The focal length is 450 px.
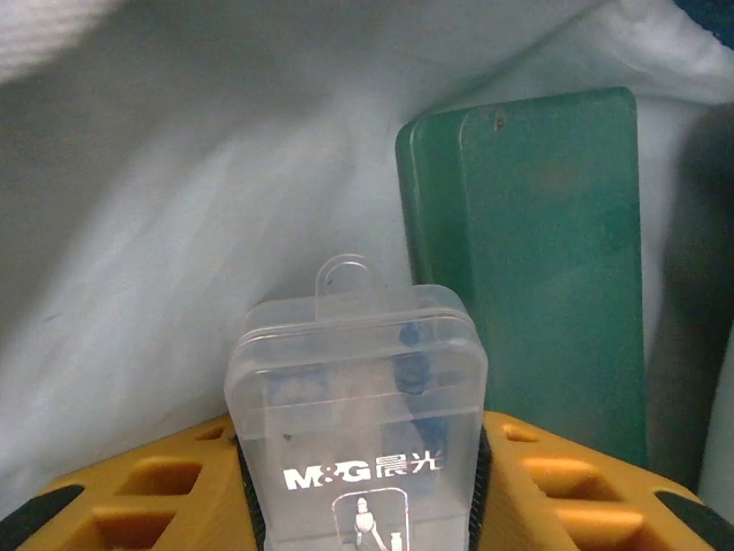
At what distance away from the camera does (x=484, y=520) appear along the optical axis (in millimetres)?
75

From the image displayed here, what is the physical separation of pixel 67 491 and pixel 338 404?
40 mm

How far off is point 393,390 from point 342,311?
0.016 meters

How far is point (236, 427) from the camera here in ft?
0.228

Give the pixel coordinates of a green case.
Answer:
[539, 264]

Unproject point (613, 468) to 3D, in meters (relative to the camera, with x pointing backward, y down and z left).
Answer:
(-0.068, 0.030, -0.038)

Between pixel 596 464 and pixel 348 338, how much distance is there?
0.043 metres

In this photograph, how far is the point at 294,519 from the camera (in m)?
0.079

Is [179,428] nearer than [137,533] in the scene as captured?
No

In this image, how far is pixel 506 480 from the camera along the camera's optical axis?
0.065m

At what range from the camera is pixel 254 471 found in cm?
7.3

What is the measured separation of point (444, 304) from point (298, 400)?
0.029 m

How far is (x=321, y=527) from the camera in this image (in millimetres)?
80

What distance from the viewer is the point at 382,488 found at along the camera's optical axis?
0.079m

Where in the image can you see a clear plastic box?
[357,380]

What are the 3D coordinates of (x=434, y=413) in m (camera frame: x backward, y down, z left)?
(-0.075, 0.023, -0.012)

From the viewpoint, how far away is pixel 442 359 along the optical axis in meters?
0.071
